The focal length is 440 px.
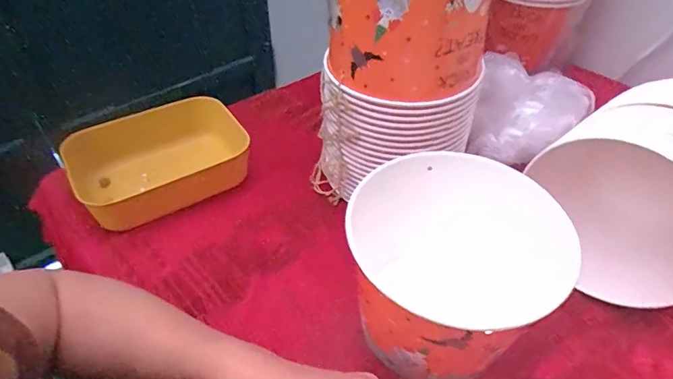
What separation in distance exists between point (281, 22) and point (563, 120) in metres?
0.522

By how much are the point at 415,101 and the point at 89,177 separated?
407mm

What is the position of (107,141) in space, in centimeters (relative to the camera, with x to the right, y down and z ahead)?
(-28.6, -6.0, 54.5)

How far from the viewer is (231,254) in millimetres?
468

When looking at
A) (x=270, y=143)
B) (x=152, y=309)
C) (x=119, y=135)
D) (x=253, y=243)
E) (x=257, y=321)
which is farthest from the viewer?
(x=270, y=143)

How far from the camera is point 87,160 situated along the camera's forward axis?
541 millimetres

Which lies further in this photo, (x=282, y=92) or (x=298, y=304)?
(x=282, y=92)

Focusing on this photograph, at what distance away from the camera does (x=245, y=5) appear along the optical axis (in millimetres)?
375

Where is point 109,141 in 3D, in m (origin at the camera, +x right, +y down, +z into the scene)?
(-0.284, -0.060, 0.546)

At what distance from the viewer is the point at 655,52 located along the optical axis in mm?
672

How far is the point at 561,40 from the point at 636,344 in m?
0.467

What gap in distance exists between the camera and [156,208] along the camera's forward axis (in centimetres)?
48.8

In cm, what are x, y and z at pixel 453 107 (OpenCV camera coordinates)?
(11.4, -8.0, 42.3)

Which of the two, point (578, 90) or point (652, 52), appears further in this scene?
point (652, 52)

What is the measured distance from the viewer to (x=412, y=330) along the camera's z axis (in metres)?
0.297

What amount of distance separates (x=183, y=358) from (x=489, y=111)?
388 millimetres

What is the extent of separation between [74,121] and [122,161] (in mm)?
70

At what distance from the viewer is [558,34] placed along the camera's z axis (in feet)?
2.168

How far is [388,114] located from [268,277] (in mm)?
206

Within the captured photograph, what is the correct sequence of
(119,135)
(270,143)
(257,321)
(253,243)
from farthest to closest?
1. (270,143)
2. (119,135)
3. (253,243)
4. (257,321)

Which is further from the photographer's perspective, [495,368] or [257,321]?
[257,321]

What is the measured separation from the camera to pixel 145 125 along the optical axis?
0.558 meters

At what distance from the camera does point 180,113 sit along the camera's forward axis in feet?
1.870
